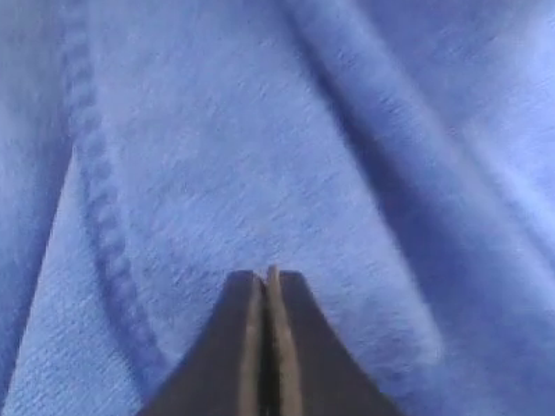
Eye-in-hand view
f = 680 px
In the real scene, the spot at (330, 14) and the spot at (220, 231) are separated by 5.1 centimeters, point to point.
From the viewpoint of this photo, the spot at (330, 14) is 14.2 centimeters away.
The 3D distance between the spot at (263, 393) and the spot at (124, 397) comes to 5.3 centimeters.
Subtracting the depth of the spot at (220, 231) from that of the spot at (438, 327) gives 2.6 centimeters.
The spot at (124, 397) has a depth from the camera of 13.8 centimeters.
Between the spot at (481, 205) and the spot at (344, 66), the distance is 4.4 centimeters.
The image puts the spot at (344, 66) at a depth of 14.6 centimeters.
